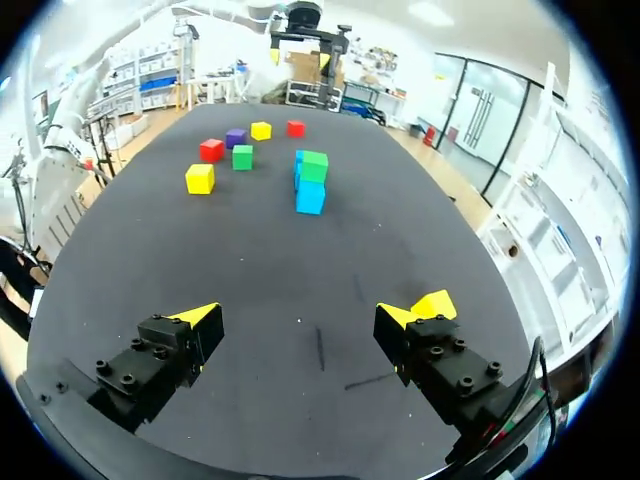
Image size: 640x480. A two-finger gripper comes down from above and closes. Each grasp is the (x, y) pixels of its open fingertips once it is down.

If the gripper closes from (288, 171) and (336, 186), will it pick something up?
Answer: Yes

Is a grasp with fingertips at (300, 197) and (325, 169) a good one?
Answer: Yes

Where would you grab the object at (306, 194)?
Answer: [[290, 179], [332, 186]]

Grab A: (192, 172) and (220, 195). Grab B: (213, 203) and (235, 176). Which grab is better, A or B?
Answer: A

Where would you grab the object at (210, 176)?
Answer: [[184, 184], [219, 184]]

